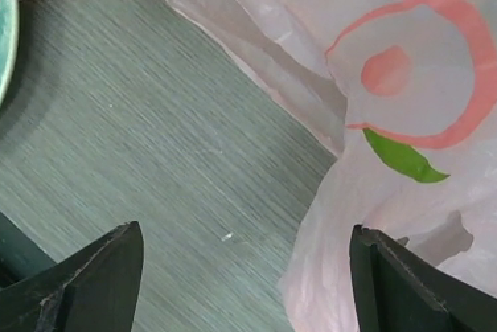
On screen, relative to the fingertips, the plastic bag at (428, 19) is higher.
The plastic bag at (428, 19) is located 4 in from the end effector's fingertips.
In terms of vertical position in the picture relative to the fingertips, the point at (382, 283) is further down.
